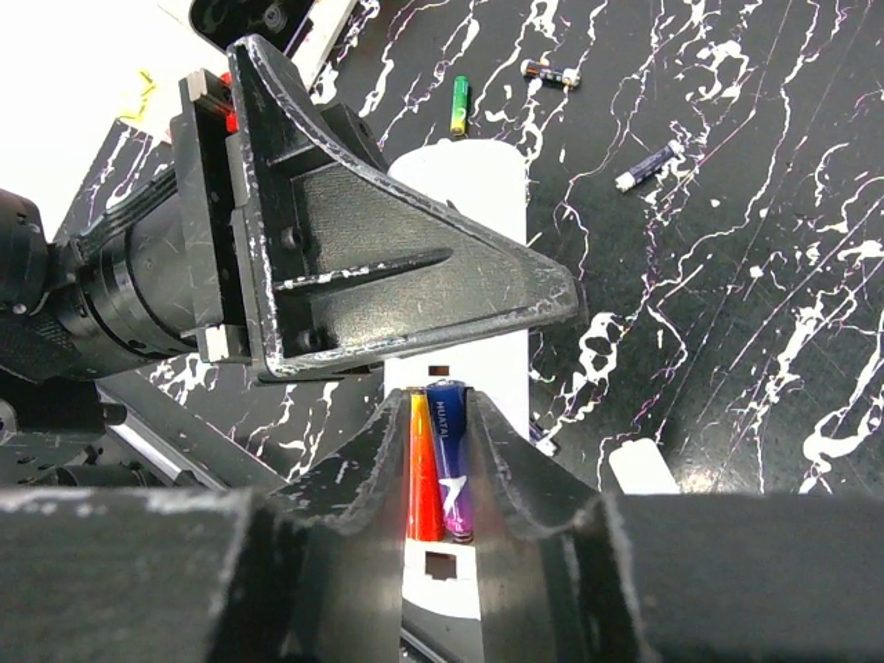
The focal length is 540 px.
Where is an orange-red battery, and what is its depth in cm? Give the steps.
Pixel: (424, 500)
Edge pixels: (425, 395), (425, 540)
Size in the image = 540 - 395 = 145 px
True size ~ 4.1 cm
Distance = focal length * true size / size in the image = 540 * 4.1 / 145 = 15.3 cm
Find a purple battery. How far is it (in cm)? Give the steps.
Pixel: (446, 397)
Edge pixels: (445, 380), (454, 534)
Size in the image = sqrt((454 - 445)**2 + (534 - 380)**2) = 154 px
True size ~ 4.4 cm
Distance = focal length * true size / size in the image = 540 * 4.4 / 154 = 15.4 cm
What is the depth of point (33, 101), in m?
0.509
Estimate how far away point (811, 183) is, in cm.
30.7
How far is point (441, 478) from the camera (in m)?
0.152
